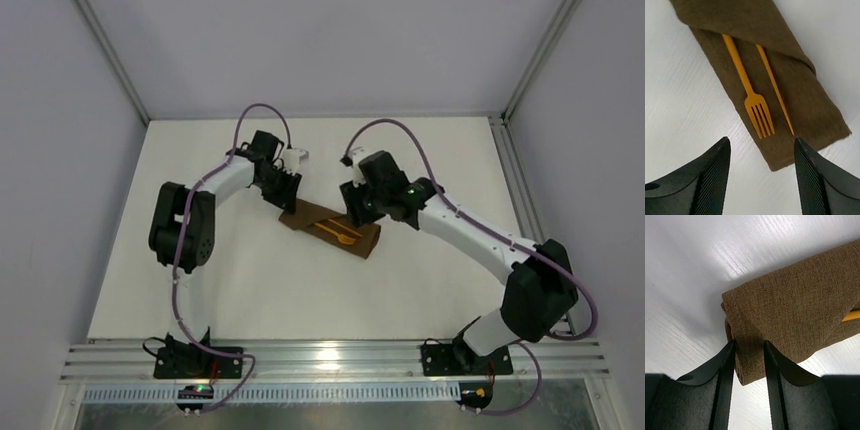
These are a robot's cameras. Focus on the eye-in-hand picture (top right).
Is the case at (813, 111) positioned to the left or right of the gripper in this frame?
right
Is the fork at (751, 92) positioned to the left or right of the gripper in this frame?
left
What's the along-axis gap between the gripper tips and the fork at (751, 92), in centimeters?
9.3
